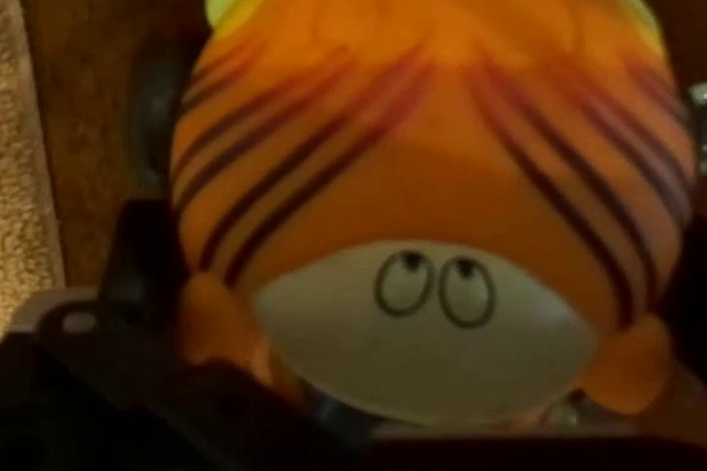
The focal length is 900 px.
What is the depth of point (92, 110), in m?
0.18
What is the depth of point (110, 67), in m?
0.18
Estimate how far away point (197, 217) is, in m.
0.13
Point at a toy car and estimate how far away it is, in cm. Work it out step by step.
Position in the image: (430, 129)
Edge pixels: (175, 128), (690, 200)
Size in the image = √((690 - 175)² + (200 - 128)²) = 520 px
Actual size ≈ 7.3 cm
Distance = focal length × actual size / size in the image = 900 × 7.3 / 520 = 12.6 cm
